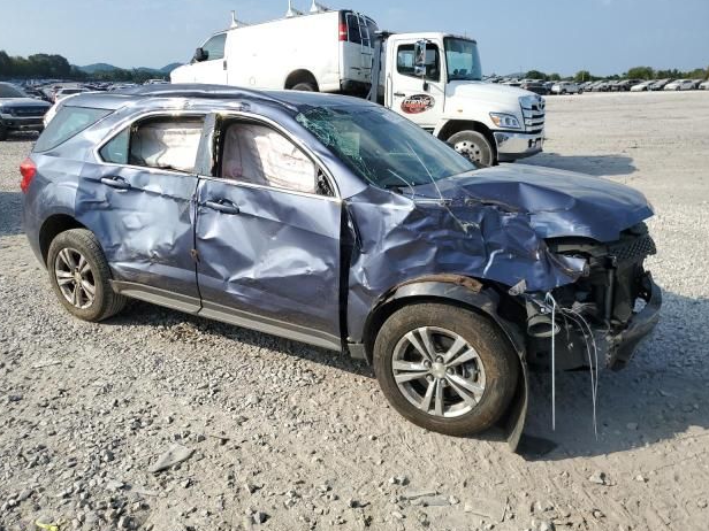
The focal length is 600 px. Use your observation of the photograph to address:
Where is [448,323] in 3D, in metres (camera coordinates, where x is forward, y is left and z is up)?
(3.20, -0.50, -0.31)

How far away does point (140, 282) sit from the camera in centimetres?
437

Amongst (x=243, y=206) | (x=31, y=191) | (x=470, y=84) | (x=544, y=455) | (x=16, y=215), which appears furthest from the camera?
(x=470, y=84)

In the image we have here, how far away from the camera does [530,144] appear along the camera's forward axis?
11632 millimetres

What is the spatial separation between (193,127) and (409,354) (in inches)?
85.5

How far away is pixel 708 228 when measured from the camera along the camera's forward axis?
7.64 metres

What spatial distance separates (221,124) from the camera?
4031 millimetres

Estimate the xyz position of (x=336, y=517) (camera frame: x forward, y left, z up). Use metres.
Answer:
(2.77, 0.08, -1.16)

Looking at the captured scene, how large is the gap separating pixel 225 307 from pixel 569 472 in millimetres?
2310

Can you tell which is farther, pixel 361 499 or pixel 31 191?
pixel 31 191

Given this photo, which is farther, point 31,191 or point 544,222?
point 31,191

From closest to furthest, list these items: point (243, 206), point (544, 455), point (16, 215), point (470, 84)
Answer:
point (544, 455), point (243, 206), point (16, 215), point (470, 84)

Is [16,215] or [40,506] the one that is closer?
[40,506]

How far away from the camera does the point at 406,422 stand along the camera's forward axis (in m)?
3.52

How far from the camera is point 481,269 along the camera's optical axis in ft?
10.4

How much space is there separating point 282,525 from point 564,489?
1.39 m

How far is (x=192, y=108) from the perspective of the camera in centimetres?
416

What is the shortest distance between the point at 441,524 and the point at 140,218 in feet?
9.40

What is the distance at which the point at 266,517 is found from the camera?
2.76 metres

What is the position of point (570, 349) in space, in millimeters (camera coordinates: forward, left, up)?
(3132, -1122, -440)

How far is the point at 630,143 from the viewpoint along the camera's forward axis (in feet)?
57.6

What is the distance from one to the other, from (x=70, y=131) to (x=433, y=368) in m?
3.50

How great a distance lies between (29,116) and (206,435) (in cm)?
1810
